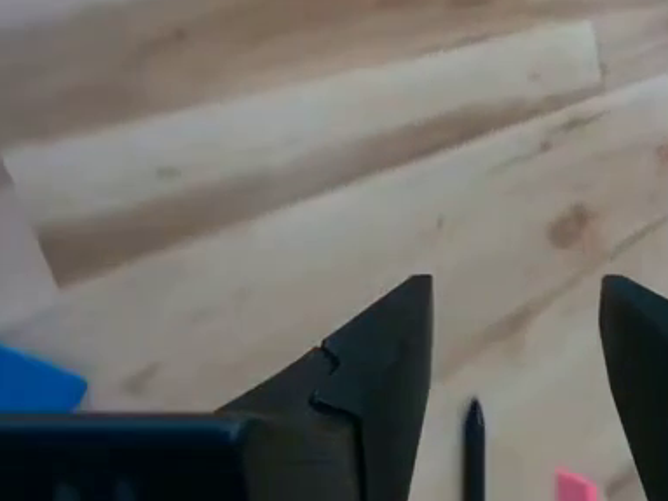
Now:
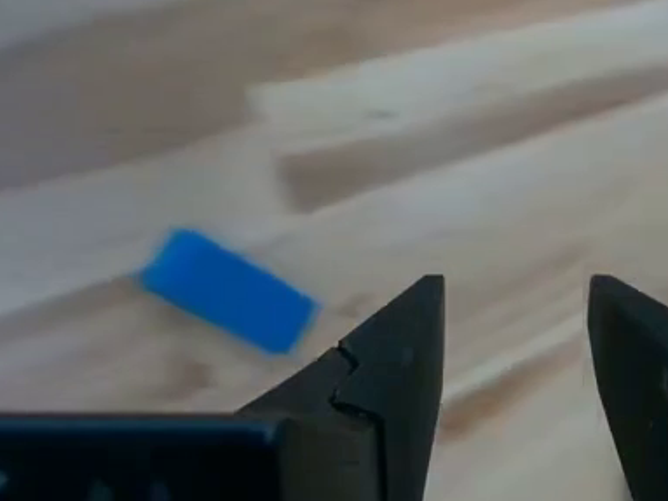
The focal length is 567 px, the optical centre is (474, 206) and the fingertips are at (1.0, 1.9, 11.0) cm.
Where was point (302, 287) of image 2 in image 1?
[69, 366]
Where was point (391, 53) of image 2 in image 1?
[180, 107]
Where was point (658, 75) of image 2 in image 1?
[472, 120]
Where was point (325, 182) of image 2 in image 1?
[86, 251]
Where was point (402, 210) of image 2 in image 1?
[188, 273]
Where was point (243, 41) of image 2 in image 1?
out of view
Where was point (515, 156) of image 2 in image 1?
[323, 207]
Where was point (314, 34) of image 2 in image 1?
[83, 90]
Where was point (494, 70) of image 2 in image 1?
[299, 121]
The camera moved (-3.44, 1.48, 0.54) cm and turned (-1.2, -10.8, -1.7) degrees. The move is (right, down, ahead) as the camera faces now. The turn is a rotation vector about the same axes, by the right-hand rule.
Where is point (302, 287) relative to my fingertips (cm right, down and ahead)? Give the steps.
Same point in image 1: (69, 366)
Lens distortion: small
Without the rotation = (69, 366) rotated by (1.2, 10.8, 1.7) degrees = (211, 328)
Parallax in x = 211 - 302 = -91 px
Pixels from centre = 211 - 474 = -263 px
Depth = (focal length * move right - pixels from centre * move ahead) / parallax = (567 * (-3.44) - (-263) * 0.54) / (-91) = (-1950.48 - (-142.02)) / (-91) = -1808.46 / (-91) = 19.9 cm
Right of the camera = (x - centre x) * depth / focal length = (302 - 474) * 19.9 / 567 = -6.0 cm
Down from the camera = (y - centre y) * depth / focal length = (287 - 206) * 19.9 / 567 = 2.8 cm
Offset = (right, down, depth) - fingertips = (-6.0, 2.8, 19.9) - (1.0, 1.9, 11.0) = (-7.0, 0.9, 8.9) cm
Between the fingers? no
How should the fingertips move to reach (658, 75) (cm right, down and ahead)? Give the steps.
Same point in image 1: (472, 120)
Lens distortion: small
Without the rotation = (472, 120) rotated by (1.2, 10.8, 1.7) degrees = (583, 108)
Parallax in x = 583 - 658 = -75 px
Pixels from centre = 583 - 474 = 109 px
Depth = (focal length * move right - pixels from centre * move ahead) / parallax = (567 * (-3.44) - 109 * 0.54) / (-75) = (-1950.48 - 58.86) / (-75) = -2009.34 / (-75) = 26.8 cm
Right of the camera = (x - centre x) * depth / focal length = (658 - 474) * 26.8 / 567 = 8.7 cm
Down from the camera = (y - centre y) * depth / focal length = (75 - 206) * 26.8 / 567 = -6.2 cm
Offset = (right, down, depth) - fingertips = (8.7, -6.2, 26.8) - (1.0, 1.9, 11.0) = (7.7, -8.1, 15.8) cm
Between the fingers? no
